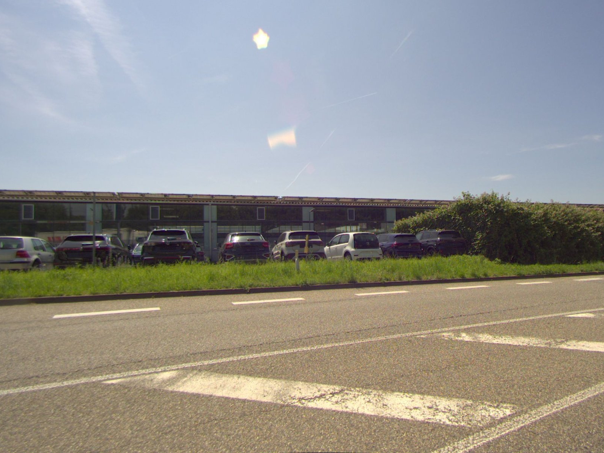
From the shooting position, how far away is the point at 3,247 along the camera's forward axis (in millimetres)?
12336

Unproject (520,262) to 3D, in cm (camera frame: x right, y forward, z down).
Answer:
(890, 1454, 139)

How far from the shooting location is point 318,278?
10264 mm

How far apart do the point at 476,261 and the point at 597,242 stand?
1081 cm

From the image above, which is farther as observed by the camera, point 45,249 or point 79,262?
point 45,249

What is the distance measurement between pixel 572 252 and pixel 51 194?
103 feet

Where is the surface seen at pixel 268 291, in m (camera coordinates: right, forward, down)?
(-0.75, 8.68, 1.44)

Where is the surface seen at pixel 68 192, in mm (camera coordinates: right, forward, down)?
(-15660, 26196, -2204)

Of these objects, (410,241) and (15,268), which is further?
(410,241)

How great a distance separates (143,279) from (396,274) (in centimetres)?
700

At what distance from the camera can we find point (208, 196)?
28363mm

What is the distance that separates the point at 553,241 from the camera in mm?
17362

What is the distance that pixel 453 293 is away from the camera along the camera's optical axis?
27.8 ft

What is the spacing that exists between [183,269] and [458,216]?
557 inches

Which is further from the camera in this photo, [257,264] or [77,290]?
[257,264]

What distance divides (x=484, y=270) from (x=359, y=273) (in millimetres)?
5018

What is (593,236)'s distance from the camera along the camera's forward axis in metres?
18.0

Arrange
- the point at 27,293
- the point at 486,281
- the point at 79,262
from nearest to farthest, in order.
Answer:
the point at 27,293 < the point at 486,281 < the point at 79,262

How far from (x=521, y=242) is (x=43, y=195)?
28884mm

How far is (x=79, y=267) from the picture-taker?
1003 centimetres

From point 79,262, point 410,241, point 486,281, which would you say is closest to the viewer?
point 486,281

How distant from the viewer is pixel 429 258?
13.3 m

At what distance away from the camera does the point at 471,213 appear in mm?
18108
